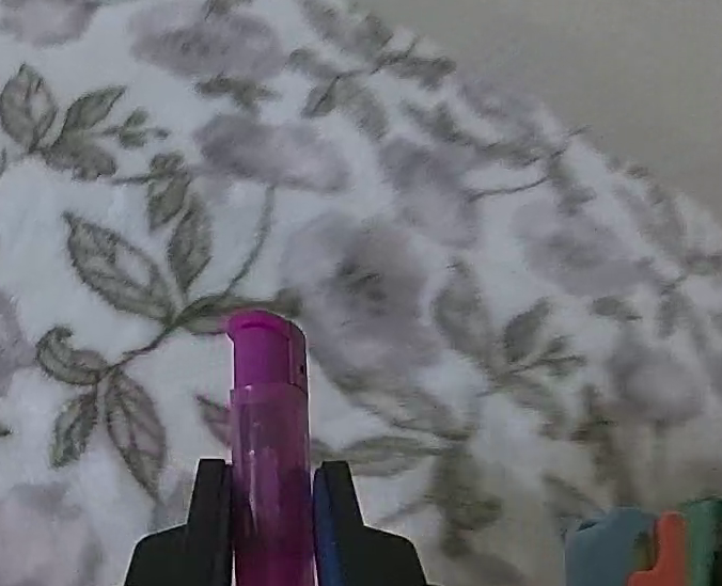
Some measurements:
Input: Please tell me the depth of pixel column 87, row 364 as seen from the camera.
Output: 20.3 cm
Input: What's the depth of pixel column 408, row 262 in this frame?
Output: 26.7 cm
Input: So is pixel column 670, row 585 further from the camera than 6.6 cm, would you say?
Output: yes
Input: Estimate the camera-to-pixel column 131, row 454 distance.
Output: 19.5 cm
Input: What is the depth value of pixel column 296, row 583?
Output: 10.4 cm
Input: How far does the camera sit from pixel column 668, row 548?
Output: 15.3 cm
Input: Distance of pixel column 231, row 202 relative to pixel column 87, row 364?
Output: 8.4 cm
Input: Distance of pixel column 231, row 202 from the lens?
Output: 24.7 cm
